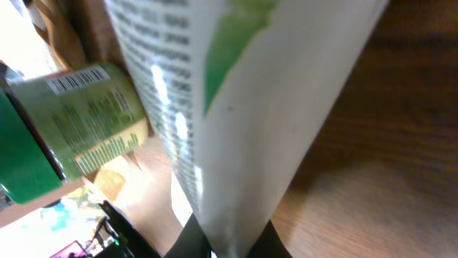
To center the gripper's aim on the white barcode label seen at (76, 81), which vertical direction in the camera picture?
Up.

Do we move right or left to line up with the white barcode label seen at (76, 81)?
Left.

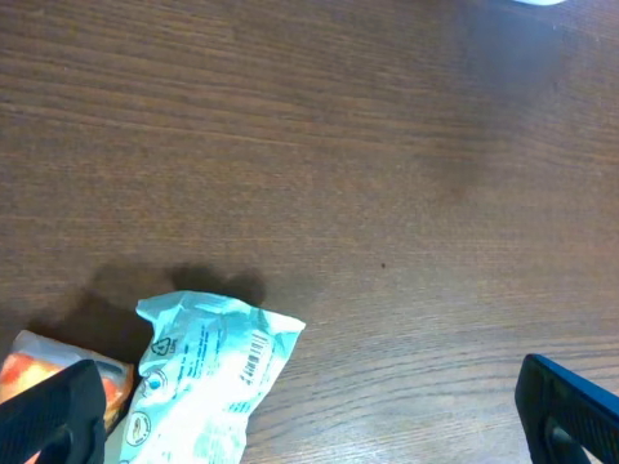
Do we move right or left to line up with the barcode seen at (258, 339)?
Left.

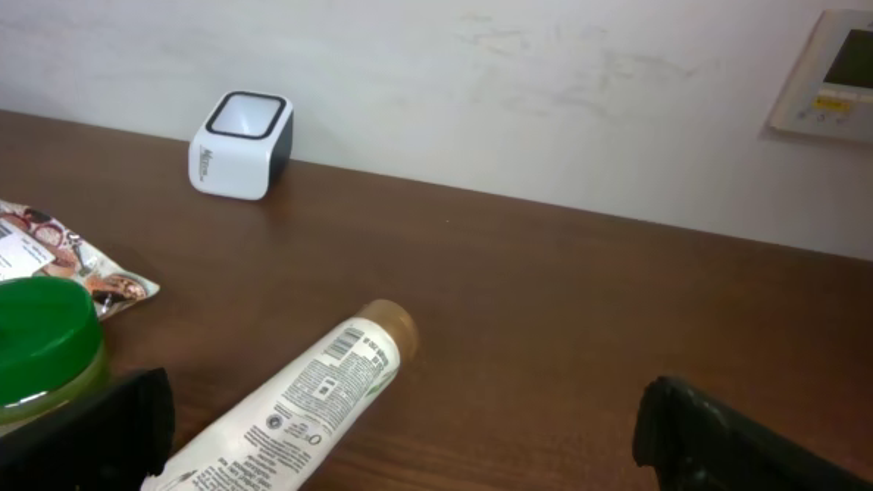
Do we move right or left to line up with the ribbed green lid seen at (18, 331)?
Left.

